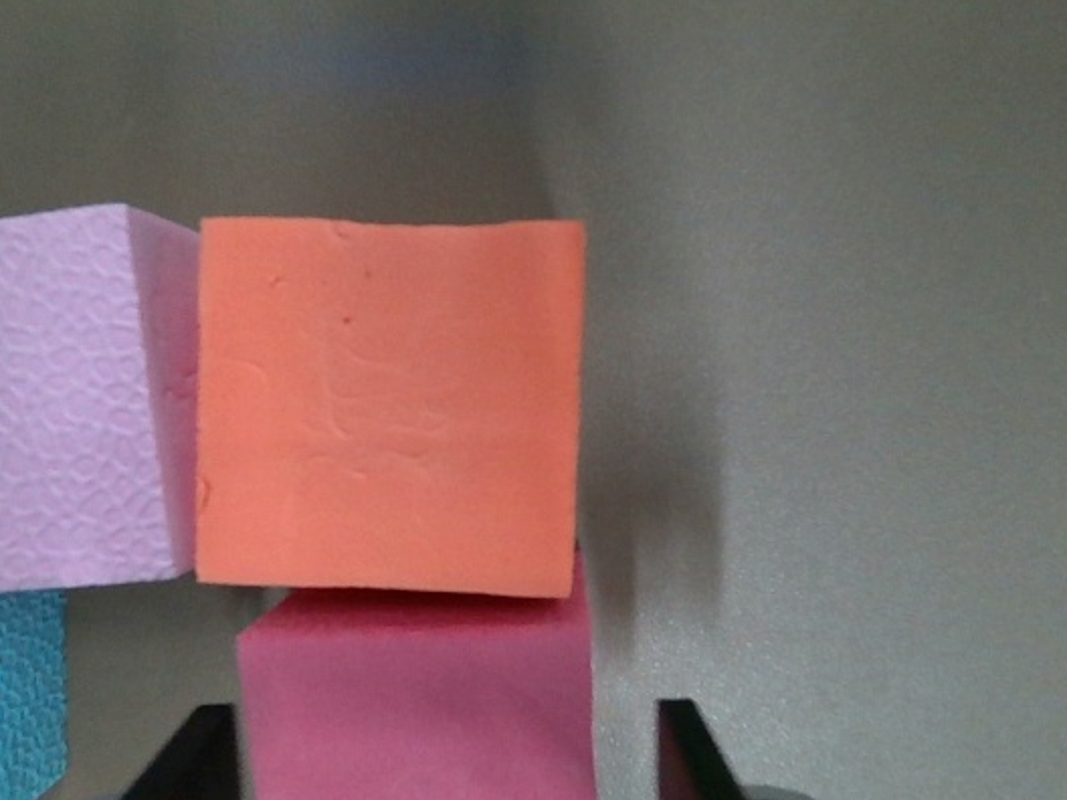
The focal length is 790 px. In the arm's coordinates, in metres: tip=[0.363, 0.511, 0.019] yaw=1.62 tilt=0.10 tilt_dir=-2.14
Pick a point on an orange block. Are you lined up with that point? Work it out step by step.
Orange block: at (384, 401)
Going straight down, the gripper lands at: (448, 718)
Gap right in the image ≈ -0.004 m
Gap up in the image ≈ 0.066 m
Image right, in the arm's axes = (cos(yaw), sin(yaw)) = (cos(1.62), sin(1.62)) = (-0.049, 0.999)
Image up, in the arm's axes = (-sin(yaw), cos(yaw)) = (-0.999, -0.049)
Move = gap right * image right + gap up * image up = -0.004 * (-0.049, 0.999) + 0.066 * (-0.999, -0.049) = (-0.066, -0.007) m
New position = tip + move = (0.363, 0.511) + (-0.066, -0.007) = (0.297, 0.504) m
Length of the move = sqrt((-0.066)^2 + (-0.007)^2) = 0.066 m
Lined up (within 0.02 m)? 0.066 >= 0.02, so no
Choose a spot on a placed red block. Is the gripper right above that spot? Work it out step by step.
Placed red block: at (415, 754)
Going straight down, the gripper lands at: (448, 718)
Gap right in the image ≈ 0.001 m
Gap up in the image ≈ 0.012 m, ignoring height (the point only appears below the landing spot because of the viewpoint)
Image right, in the arm's axes = (cos(yaw), sin(yaw)) = (cos(1.62), sin(1.62)) = (-0.049, 0.999)
Image up, in the arm's axes = (-sin(yaw), cos(yaw)) = (-0.999, -0.049)
Move = gap right * image right + gap up * image up = 0.001 * (-0.049, 0.999) + 0.012 * (-0.999, -0.049) = (-0.012, 0.000) m
New position = tip + move = (0.363, 0.511) + (-0.012, 0.000) = (0.351, 0.511) m
Length of the move = sqrt((-0.012)^2 + 0.000^2) = 0.012 m
Lined up (within 0.02 m)? 0.012 < 0.02, so yes
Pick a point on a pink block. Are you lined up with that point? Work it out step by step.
Pink block: at (1, 411)
Going straight down, the gripper lands at: (448, 718)
Gap right in the image ≈ -0.064 m
Gap up in the image ≈ 0.066 m
Image right, in the arm's axes = (cos(yaw), sin(yaw)) = (cos(1.62), sin(1.62)) = (-0.049, 0.999)
Image up, in the arm's axes = (-sin(yaw), cos(yaw)) = (-0.999, -0.049)
Move = gap right * image right + gap up * image up = -0.064 * (-0.049, 0.999) + 0.066 * (-0.999, -0.049) = (-0.063, -0.067) m
New position = tip + move = (0.363, 0.511) + (-0.063, -0.067) = (0.300, 0.444) m
Length of the move = sqrt((-0.063)^2 + (-0.067)^2) = 0.092 m
Lined up (within 0.02 m)? 0.092 >= 0.02, so no
